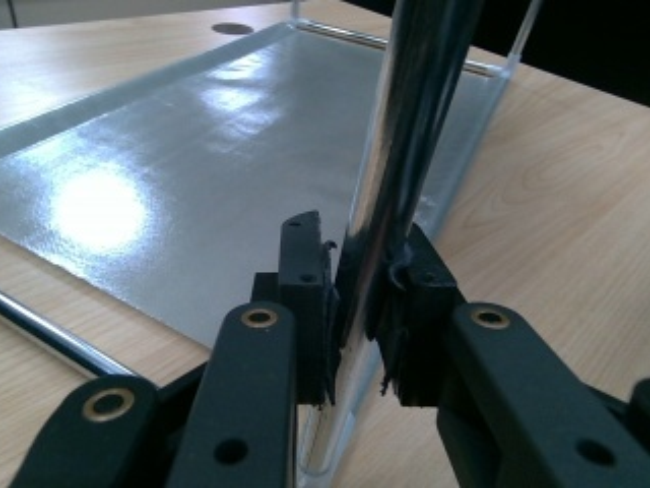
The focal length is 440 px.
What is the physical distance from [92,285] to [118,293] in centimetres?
1.4

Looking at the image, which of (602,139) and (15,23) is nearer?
(602,139)

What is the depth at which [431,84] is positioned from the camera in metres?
0.070

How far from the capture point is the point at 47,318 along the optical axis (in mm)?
176

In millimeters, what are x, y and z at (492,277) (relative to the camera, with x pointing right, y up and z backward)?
(86, -17, -231)

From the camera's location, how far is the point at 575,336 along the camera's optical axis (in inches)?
8.13

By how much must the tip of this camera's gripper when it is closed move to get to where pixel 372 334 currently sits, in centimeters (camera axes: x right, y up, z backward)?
(0.7, -1.2, 1.6)

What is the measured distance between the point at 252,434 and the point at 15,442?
0.442ft

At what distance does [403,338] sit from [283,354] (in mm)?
28

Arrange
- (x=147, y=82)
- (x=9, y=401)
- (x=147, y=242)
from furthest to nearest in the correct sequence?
(x=147, y=82) → (x=147, y=242) → (x=9, y=401)

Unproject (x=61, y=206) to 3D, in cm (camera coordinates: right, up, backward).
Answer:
(-14.2, 2.0, -23.0)

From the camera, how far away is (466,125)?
37.7 cm

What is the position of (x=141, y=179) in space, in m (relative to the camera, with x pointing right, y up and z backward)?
(-0.110, 0.038, -0.258)

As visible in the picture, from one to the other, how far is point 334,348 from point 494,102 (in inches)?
15.48

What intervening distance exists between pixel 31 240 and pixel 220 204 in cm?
9.6

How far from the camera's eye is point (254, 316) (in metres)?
0.075

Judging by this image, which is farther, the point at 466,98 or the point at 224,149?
the point at 466,98

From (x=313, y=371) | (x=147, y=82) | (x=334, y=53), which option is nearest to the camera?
(x=313, y=371)

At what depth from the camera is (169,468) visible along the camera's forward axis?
0.061 meters

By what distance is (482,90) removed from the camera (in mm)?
445

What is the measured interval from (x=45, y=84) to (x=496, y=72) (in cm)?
44.3

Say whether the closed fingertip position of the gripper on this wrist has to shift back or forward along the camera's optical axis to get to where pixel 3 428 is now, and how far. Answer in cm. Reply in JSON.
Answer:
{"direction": "forward", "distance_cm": 2.7}

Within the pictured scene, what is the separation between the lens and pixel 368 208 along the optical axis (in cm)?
8.3

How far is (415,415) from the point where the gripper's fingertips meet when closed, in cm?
8.3

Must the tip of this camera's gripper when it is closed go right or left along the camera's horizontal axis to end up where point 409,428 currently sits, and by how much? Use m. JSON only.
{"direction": "right", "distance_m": 0.027}

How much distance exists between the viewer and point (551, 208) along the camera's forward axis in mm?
291

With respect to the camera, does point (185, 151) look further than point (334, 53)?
No
